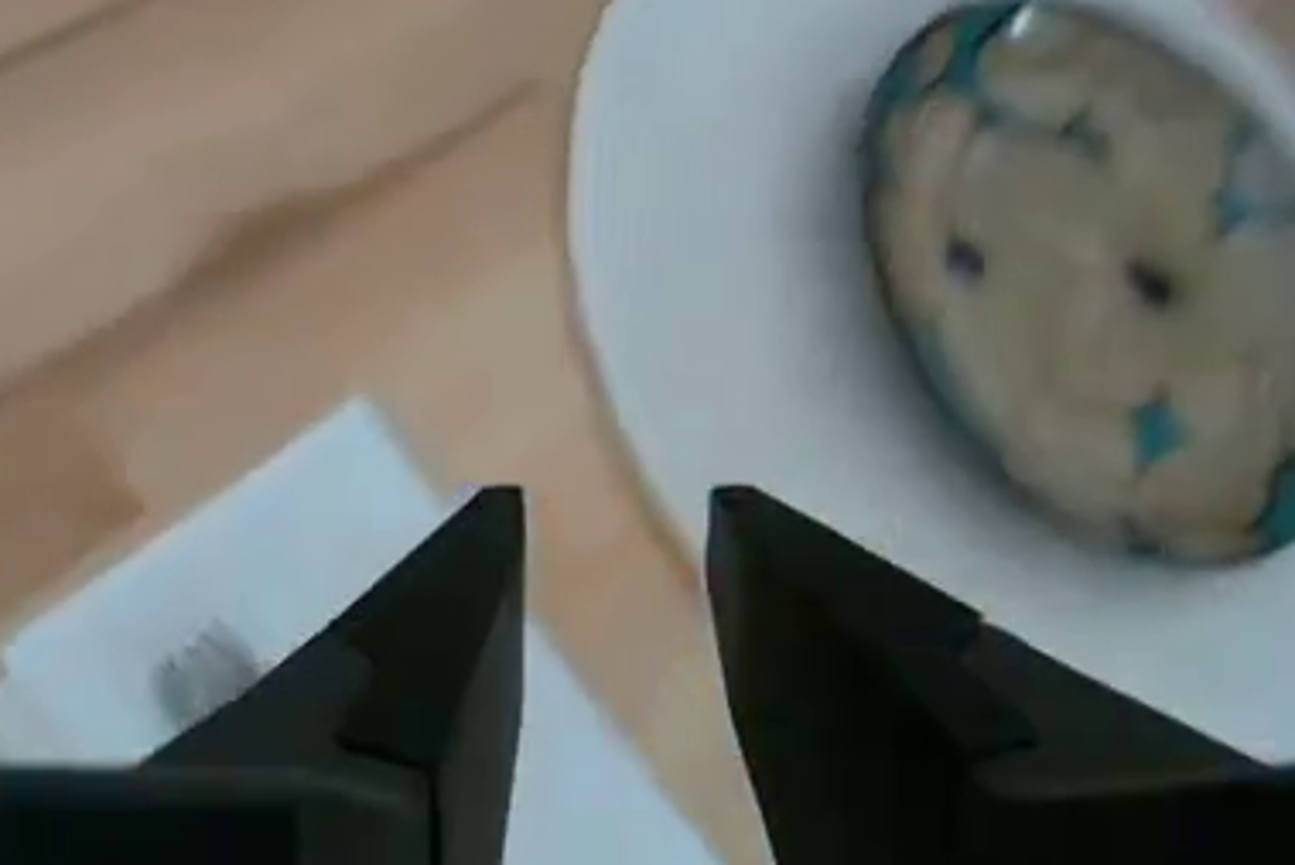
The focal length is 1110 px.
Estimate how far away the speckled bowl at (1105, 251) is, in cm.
38.4
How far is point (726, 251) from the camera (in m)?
0.363
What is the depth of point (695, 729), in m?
0.311
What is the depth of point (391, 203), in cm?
33.3
